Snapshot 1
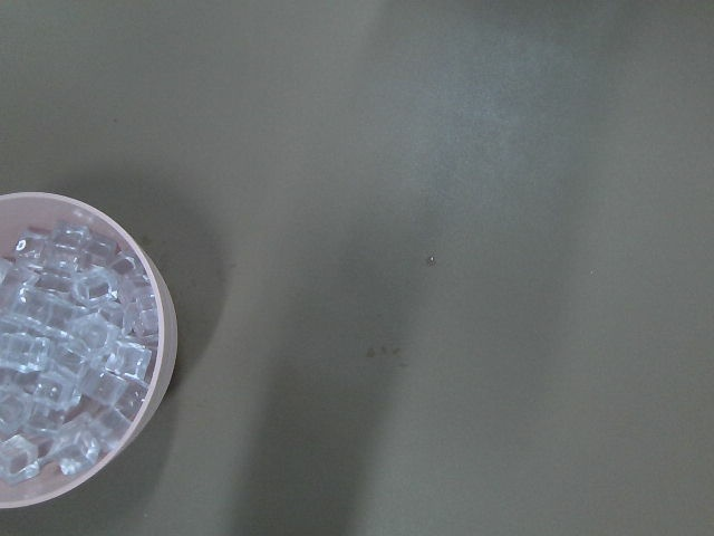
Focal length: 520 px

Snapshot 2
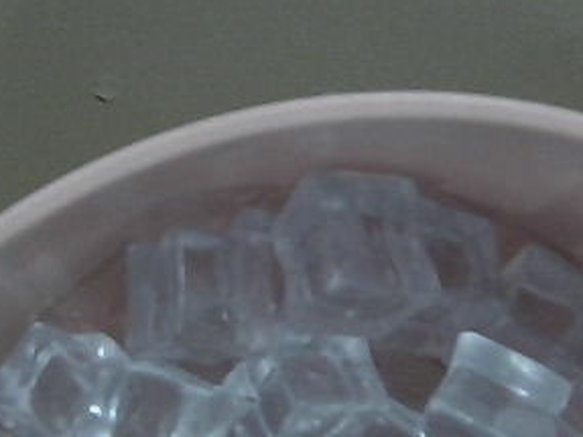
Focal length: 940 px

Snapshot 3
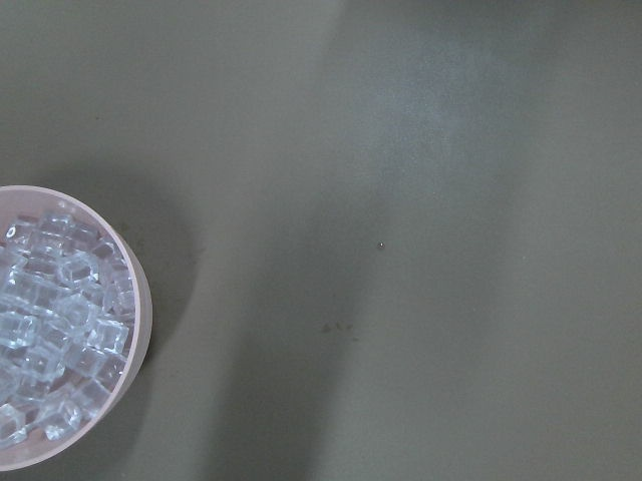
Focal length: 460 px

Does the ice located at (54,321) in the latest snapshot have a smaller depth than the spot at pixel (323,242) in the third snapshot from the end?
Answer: Yes
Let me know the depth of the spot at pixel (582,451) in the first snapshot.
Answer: Approximately 15 inches
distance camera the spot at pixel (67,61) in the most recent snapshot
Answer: Approximately 18 inches
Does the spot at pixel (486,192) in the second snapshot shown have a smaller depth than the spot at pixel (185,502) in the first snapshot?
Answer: Yes
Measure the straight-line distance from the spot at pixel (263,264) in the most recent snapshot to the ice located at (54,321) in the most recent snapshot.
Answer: Approximately 7 inches
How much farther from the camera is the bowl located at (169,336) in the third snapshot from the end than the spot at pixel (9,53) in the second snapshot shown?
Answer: 5 inches
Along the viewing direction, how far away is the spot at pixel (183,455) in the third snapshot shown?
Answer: Approximately 16 inches
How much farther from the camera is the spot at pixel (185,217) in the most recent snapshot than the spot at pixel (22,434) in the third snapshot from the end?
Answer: 3 inches
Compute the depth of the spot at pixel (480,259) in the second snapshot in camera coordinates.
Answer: Approximately 7 inches
